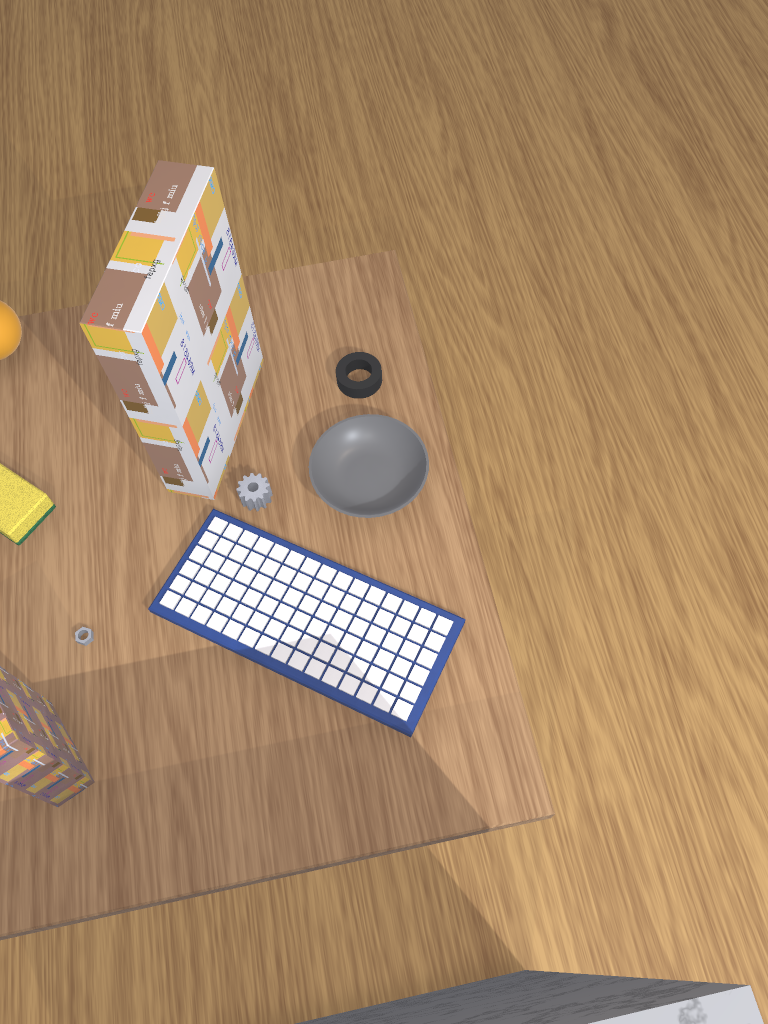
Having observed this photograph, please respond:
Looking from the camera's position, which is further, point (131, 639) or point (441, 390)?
point (441, 390)

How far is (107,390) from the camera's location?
103.6 centimetres

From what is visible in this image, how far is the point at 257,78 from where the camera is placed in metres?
2.346

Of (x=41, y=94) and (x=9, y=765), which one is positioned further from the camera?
(x=41, y=94)

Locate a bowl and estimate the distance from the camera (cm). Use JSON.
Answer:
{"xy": [368, 466], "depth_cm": 97.0}

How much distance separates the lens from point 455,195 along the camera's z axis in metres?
2.113

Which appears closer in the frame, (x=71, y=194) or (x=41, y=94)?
(x=71, y=194)

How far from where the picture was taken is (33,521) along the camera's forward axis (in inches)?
37.04

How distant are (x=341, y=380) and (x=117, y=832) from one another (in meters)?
0.536

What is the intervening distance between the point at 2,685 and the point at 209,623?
0.698ft

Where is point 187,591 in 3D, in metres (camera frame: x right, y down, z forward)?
(-0.204, 0.083, 0.892)

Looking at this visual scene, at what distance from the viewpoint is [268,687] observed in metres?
0.859

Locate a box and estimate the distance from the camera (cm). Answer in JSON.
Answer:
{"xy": [178, 328], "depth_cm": 77.8}

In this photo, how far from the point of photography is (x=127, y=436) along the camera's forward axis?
1.005m

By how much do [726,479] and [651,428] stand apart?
18.1 cm

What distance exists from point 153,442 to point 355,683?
1.037 feet

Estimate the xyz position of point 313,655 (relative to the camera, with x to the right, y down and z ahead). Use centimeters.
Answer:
(-7.0, 14.3, 85.8)

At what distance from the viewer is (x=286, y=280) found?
1108mm

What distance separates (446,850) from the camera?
4.641 feet
